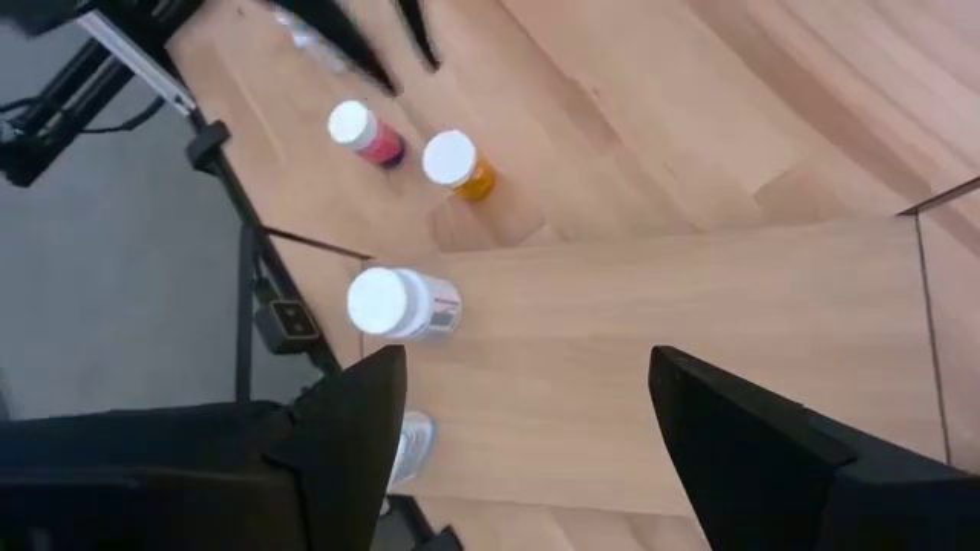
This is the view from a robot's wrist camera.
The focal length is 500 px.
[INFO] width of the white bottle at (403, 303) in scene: 0.049m
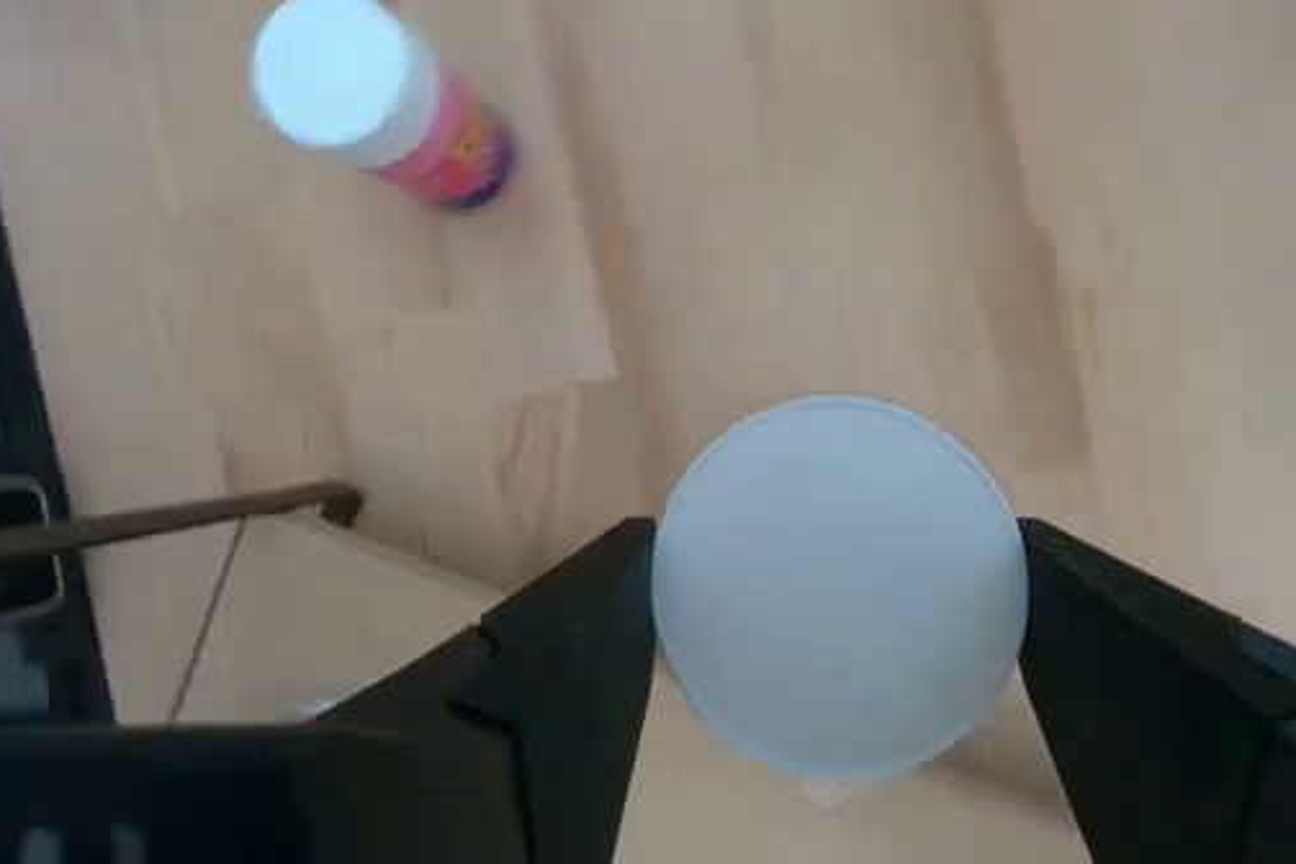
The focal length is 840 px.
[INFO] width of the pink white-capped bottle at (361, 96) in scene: 0.036m
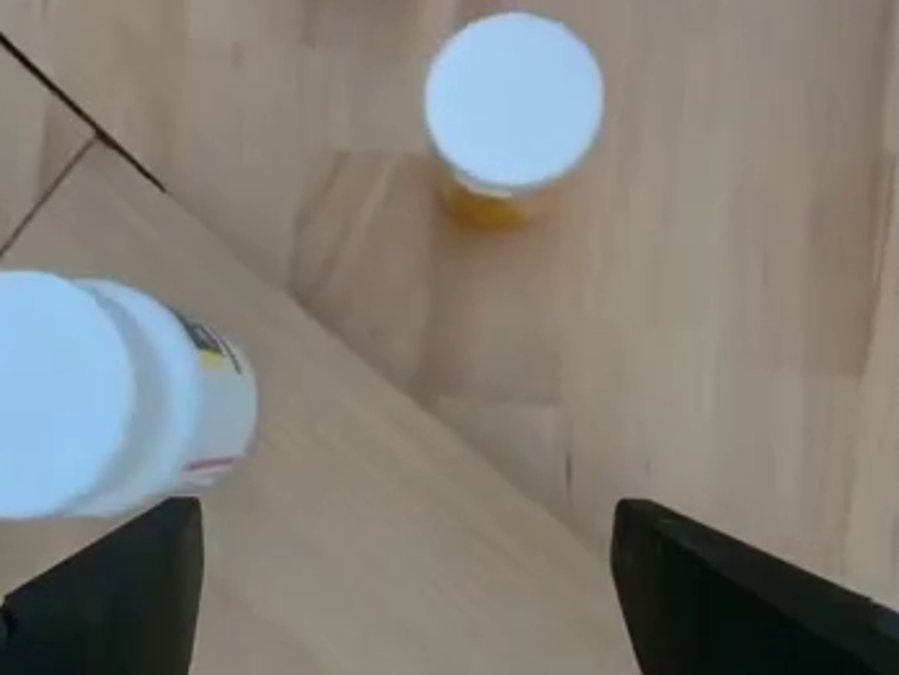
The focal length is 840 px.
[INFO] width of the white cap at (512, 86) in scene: 0.044m
